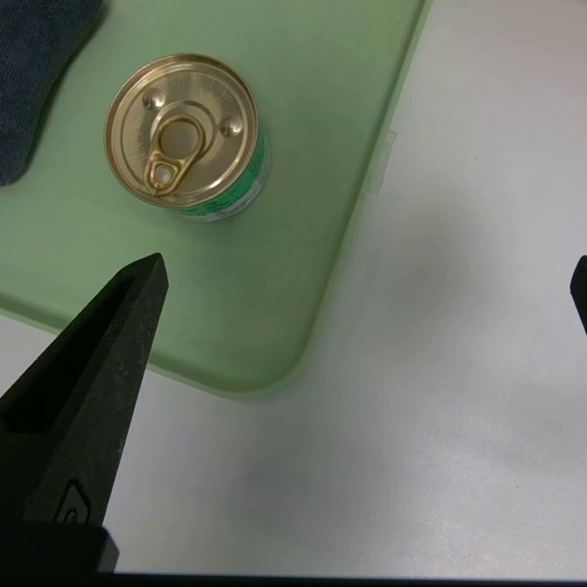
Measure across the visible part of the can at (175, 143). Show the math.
Actual size ~ 6.4 cm
Opposite edges: (111, 166), (257, 116)
Size in the image = sqrt((257 - 111)**2 + (166 - 116)**2) = 154 px
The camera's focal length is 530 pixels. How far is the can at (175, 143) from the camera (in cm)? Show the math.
Distance from the camera = focal length * actual size / size in the image = 530 * 6.4 / 154 = 22.0 cm
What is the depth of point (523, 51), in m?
0.244
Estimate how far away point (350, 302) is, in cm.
24.1
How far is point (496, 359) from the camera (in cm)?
23.2
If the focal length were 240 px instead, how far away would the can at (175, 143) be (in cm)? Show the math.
Distance from the camera = focal length * actual size / size in the image = 240 * 6.4 / 154 = 10.0 cm
